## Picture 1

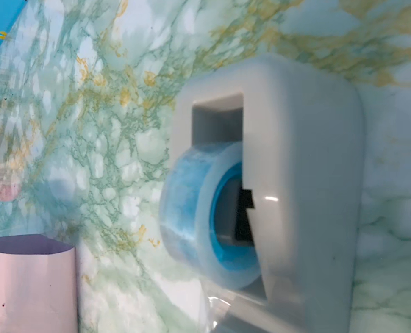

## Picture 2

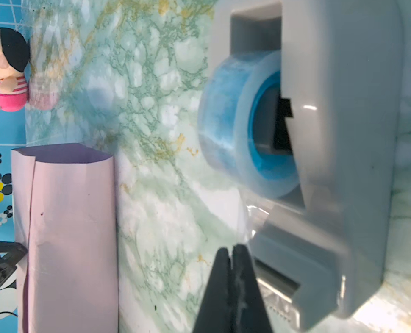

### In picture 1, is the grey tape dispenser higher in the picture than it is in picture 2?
No

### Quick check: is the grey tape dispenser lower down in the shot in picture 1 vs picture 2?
Yes

